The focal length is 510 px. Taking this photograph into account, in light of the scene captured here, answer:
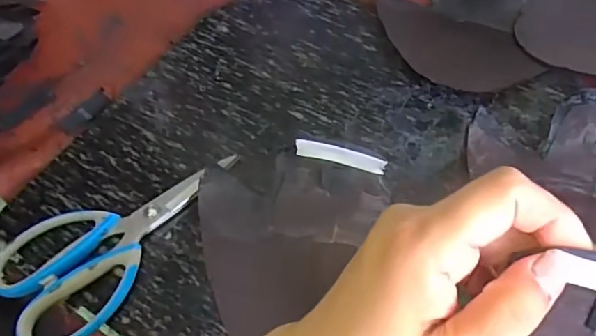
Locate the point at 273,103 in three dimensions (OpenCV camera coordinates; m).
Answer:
(-0.019, -0.055, 0.457)

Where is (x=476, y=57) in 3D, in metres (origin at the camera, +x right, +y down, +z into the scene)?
(0.157, -0.097, 0.442)

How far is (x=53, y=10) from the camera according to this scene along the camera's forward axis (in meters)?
0.61

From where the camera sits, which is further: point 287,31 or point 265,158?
point 287,31

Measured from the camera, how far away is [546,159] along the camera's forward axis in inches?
13.91

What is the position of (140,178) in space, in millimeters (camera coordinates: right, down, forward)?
(-124, 9, 434)

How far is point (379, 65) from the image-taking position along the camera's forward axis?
1.513ft

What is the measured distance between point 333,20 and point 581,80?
0.23 m

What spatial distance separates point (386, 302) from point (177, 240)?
260 millimetres

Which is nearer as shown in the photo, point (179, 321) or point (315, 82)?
point (179, 321)

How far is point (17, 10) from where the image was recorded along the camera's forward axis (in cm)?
59.4

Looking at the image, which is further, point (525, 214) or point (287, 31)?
point (287, 31)

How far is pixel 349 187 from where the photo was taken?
1.214ft

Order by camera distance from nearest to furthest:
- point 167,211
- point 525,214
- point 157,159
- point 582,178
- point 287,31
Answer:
point 525,214, point 582,178, point 167,211, point 157,159, point 287,31

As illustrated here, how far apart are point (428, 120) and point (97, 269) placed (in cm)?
27.6

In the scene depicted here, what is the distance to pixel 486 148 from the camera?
0.37m

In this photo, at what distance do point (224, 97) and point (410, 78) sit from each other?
164mm

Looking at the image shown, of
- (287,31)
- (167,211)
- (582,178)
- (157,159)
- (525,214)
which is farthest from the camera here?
(287,31)

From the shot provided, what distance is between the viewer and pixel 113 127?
1.538ft

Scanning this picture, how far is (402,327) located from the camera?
0.16 metres

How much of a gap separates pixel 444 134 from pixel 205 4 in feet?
1.04

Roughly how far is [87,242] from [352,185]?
0.656 feet

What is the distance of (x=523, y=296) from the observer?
0.16 metres
